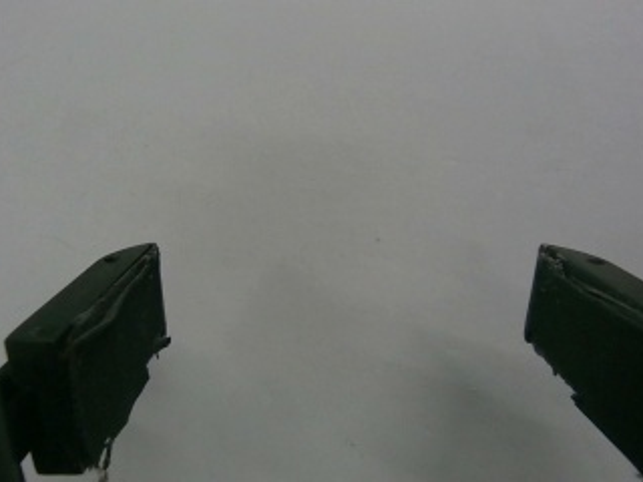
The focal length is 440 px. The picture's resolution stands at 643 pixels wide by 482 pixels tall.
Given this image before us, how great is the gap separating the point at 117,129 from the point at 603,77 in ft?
0.650

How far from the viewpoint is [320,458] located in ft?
0.353

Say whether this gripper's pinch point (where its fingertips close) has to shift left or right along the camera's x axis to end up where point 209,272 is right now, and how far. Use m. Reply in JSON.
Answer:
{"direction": "left", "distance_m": 0.039}

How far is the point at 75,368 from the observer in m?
0.059

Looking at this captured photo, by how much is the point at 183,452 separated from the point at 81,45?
0.567ft

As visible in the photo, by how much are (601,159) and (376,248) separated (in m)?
0.094

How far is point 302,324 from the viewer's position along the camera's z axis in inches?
4.93

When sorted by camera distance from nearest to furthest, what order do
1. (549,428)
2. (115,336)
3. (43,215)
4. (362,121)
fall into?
(115,336) < (549,428) < (43,215) < (362,121)

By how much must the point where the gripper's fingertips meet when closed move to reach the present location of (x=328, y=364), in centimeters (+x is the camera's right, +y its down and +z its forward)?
(-0.3, 2.7, 0.7)

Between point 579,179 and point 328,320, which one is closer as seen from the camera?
point 328,320

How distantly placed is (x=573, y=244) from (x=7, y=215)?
0.185 metres

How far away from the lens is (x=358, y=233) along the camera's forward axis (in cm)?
14.1

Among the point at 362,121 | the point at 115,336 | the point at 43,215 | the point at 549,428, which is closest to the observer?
the point at 115,336

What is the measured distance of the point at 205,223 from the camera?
0.141 metres

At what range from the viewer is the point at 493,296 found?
0.435ft

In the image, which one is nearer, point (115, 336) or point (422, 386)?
point (115, 336)

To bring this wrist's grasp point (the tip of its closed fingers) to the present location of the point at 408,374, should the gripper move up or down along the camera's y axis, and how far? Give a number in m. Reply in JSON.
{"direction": "down", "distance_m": 0.030}

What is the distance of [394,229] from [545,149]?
7.0 cm

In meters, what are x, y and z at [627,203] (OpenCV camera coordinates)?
(0.105, -0.013, 0.153)

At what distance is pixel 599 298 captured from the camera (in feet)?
0.243

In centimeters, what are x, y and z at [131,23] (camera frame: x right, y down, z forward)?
(-8.6, -9.9, 19.3)

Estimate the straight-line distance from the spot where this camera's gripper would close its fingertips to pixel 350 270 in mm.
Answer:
22

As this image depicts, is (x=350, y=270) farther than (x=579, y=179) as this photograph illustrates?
No

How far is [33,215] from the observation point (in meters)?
0.140

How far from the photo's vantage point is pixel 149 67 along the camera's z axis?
0.178 metres

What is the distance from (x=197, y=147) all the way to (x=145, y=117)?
2.7cm

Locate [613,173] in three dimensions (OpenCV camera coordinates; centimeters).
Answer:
(10.5, -2.4, 16.0)
